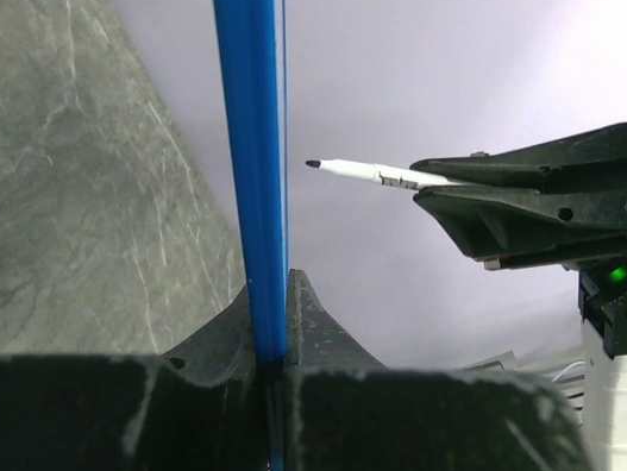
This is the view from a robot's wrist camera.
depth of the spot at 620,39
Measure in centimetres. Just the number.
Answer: 56.2
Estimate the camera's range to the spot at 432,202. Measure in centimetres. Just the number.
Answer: 24.8
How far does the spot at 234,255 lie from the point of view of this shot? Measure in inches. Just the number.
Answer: 25.8
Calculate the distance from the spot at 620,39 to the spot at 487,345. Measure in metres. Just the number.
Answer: 0.470
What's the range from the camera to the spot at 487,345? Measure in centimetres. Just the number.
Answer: 76.0
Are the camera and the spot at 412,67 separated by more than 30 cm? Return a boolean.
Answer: True
